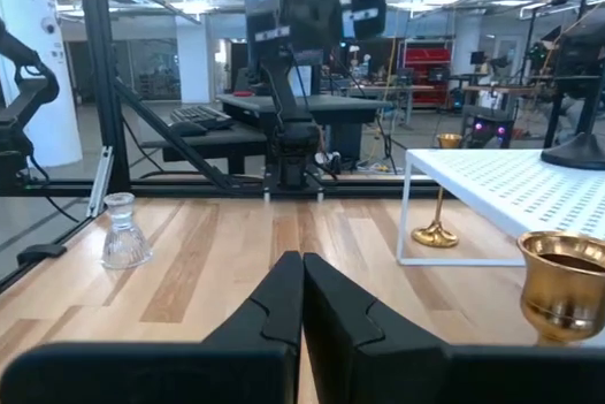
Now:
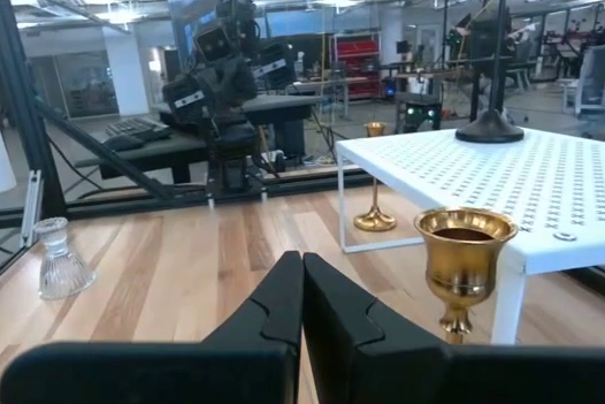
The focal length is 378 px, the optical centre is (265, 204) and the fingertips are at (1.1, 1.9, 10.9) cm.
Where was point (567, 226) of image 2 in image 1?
out of view
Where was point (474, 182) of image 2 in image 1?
[564, 208]
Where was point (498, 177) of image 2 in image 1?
[594, 207]
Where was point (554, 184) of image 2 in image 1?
out of view
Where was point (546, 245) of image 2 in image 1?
out of view
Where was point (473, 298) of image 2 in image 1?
[575, 333]
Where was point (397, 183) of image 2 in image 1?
[474, 200]
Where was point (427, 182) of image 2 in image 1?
[509, 202]
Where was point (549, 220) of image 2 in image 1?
out of view
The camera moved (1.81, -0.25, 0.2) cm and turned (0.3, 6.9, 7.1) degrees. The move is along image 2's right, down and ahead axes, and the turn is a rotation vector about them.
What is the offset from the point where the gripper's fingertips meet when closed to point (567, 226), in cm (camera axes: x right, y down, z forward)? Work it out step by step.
Same point in image 1: out of view, so can't triangulate
Depth ~ 20.7 cm
Right of the camera ~ 16.7 cm
Down from the camera ~ 1.2 cm
Offset = (right, down, depth) - fingertips = (16.7, 1.2, 20.7) - (1.1, 1.9, 10.9) = (15.6, -0.7, 9.8) cm
Between the fingers? no
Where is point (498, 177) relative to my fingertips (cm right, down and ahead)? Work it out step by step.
Same point in image 1: (594, 207)
Lens distortion: small
Without the rotation = (594, 207) rotated by (-0.3, -6.9, -7.1) degrees = (520, 174)
Shift in x = 520 - 498 = 22 px
Pixels from centre = 520 - 265 = 255 px
Depth = (focal length * move right - pixels from centre * move ahead) / shift = (378 * 1.81 - 255 * 0.2) / 22 = (684.18 - 51) / 22 = 633.18 / 22 = 28.8 cm
Right of the camera ~ 17.9 cm
Down from the camera ~ -2.0 cm
Offset = (right, down, depth) - fingertips = (17.9, -2.0, 28.8) - (1.1, 1.9, 10.9) = (16.8, -3.9, 17.9) cm
Between the fingers? no
